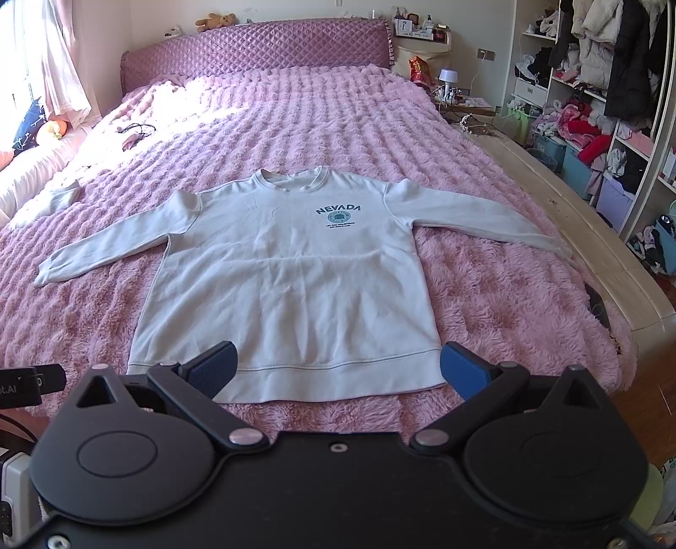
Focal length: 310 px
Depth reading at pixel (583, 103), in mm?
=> 1408
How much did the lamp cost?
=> I can't tell the lamp's price from the photo.
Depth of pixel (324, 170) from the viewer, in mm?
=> 758
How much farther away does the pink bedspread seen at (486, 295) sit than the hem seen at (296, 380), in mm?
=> 89
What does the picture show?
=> A white sweatshirt is laid flat on a fluffy pink bedspread in a bedroom, with a black gripper in the foreground and open shelves of clothes on the right.
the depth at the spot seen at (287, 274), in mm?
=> 489
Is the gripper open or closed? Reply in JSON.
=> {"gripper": "open"}
